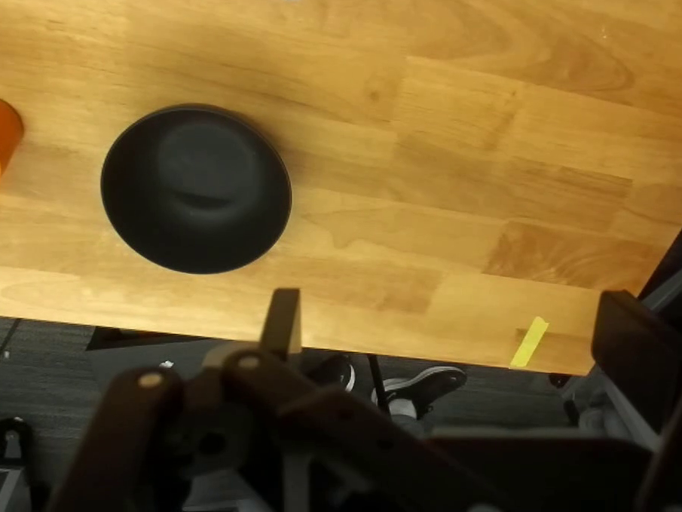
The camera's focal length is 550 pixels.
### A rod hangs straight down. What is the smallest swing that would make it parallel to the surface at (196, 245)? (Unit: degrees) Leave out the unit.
28

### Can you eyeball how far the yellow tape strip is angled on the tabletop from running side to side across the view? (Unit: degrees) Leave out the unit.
76

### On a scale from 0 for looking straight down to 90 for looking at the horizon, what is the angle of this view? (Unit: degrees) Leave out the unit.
35

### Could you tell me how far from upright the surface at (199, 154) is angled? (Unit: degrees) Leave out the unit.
88

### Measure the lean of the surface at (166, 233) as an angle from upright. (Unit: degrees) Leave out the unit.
31

